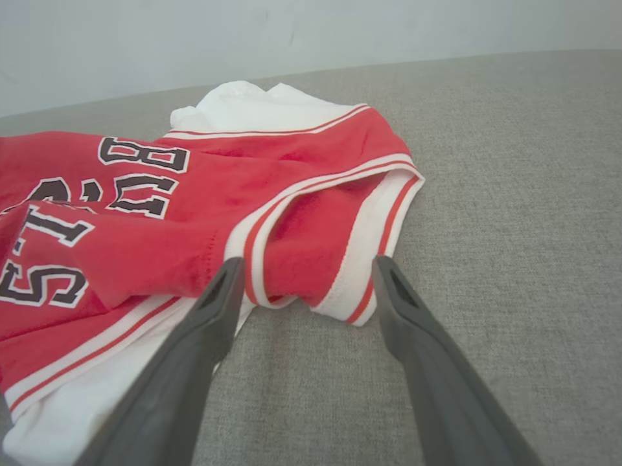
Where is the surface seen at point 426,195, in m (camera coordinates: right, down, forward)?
(0.066, -0.022, 0.179)

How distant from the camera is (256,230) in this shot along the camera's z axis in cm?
13.1

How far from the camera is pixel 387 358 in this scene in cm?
12.8

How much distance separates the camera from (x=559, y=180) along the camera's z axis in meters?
0.173

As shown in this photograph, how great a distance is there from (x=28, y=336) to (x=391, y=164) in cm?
19.3

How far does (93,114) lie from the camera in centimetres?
34.5

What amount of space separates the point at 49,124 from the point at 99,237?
1.032 ft

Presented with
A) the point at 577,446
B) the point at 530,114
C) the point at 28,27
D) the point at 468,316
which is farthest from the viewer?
the point at 28,27

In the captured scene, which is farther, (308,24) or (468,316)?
(308,24)

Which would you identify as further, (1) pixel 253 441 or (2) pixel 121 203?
(2) pixel 121 203

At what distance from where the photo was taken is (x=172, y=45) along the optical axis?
20.24 inches

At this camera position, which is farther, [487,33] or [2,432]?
[487,33]

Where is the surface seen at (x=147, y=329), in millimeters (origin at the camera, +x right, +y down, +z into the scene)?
(-70, 42, 138)

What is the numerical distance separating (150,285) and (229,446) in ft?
0.226

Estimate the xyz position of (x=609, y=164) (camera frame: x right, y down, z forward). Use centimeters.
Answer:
(17.6, -4.0, 17.6)

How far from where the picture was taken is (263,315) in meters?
0.149

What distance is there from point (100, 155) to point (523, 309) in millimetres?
252

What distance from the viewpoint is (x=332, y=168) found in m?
0.182

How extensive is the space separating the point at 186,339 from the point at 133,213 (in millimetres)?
125

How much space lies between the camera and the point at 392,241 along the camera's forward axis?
139mm

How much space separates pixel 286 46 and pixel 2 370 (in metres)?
0.516

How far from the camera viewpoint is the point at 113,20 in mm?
494

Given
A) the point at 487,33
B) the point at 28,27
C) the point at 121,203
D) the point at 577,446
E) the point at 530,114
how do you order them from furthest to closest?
1. the point at 28,27
2. the point at 487,33
3. the point at 530,114
4. the point at 121,203
5. the point at 577,446
